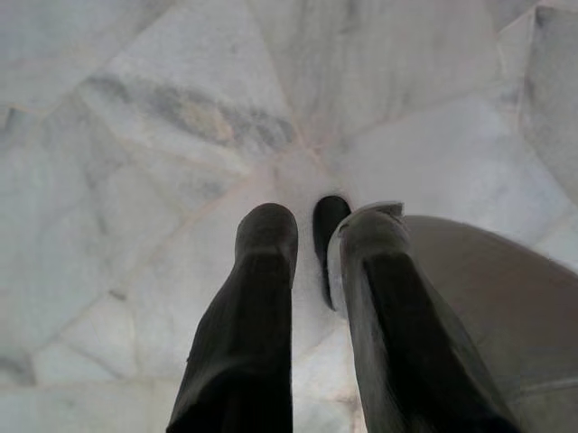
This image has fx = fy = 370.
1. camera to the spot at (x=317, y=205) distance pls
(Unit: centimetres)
60.6 centimetres.
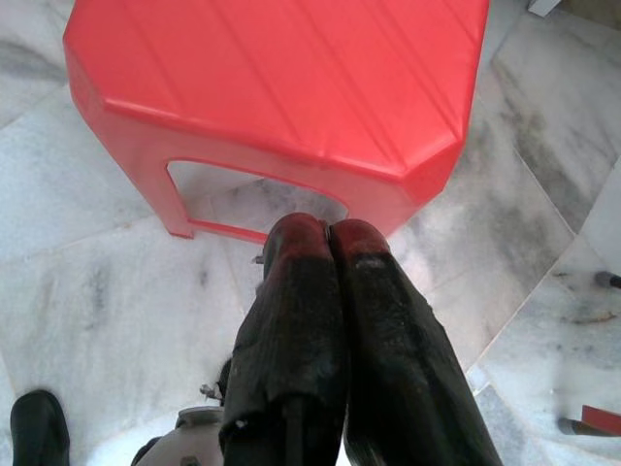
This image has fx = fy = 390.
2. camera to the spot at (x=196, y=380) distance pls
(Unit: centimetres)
61.0 centimetres.
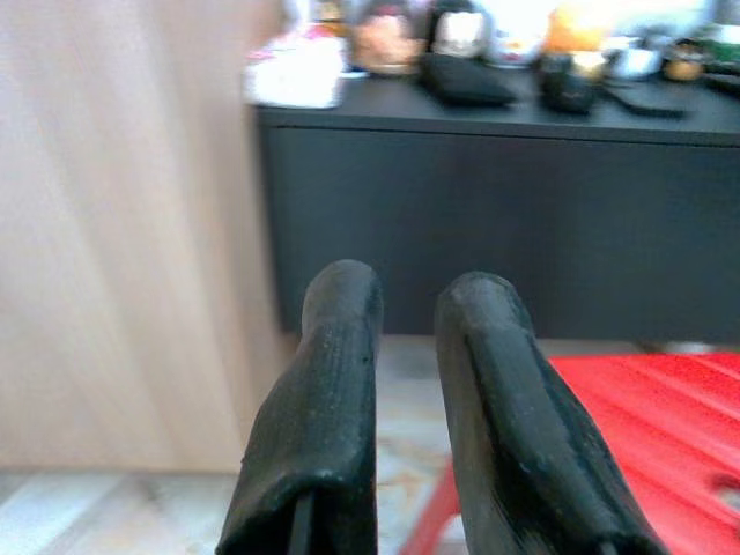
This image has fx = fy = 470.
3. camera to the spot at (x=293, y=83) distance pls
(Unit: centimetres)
51.4 centimetres.
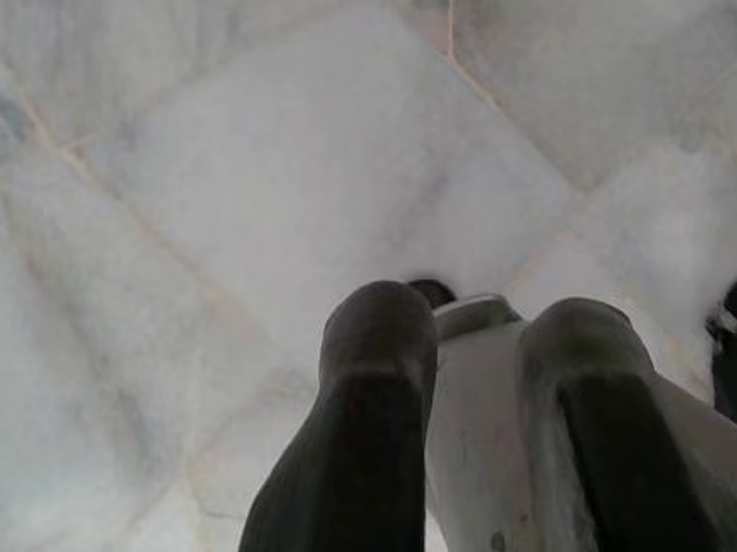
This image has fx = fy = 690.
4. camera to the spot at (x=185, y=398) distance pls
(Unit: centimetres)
61.5 centimetres.
